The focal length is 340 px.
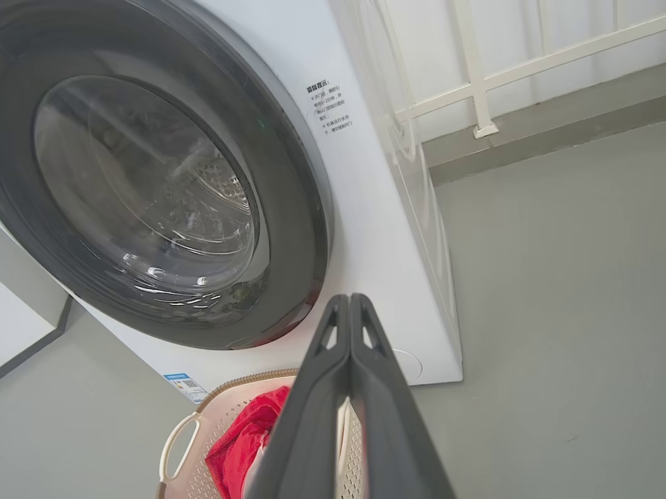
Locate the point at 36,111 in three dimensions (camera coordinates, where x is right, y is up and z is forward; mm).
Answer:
(-325, 151, 362)

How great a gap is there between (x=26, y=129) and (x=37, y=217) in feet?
0.411

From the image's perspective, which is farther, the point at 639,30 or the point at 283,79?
the point at 639,30

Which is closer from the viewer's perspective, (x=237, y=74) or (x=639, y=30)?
(x=237, y=74)

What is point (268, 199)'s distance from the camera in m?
0.332

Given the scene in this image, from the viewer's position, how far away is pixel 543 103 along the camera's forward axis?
3.342ft

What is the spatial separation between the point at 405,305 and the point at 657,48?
1151 mm

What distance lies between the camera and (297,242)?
1.143ft

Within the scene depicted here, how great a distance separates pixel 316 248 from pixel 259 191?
0.260ft

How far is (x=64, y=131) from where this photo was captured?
1.282ft

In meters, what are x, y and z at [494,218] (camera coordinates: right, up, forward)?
(0.404, 0.075, 0.824)

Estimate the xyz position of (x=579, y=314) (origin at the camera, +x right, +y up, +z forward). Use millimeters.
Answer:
(398, -106, 524)

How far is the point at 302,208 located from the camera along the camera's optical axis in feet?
1.058

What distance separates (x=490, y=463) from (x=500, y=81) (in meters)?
0.932

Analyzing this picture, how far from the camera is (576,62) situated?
0.938 meters

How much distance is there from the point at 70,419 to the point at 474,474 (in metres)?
1.055

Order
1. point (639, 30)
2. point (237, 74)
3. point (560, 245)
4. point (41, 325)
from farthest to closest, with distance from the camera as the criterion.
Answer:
point (41, 325), point (639, 30), point (560, 245), point (237, 74)

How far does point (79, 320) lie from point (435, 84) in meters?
1.767

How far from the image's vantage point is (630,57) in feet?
2.988

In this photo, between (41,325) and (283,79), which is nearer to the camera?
(283,79)

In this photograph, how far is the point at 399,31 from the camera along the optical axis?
2.983ft

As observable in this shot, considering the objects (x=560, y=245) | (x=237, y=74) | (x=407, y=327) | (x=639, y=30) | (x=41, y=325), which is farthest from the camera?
(x=41, y=325)

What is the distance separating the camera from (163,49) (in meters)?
0.272
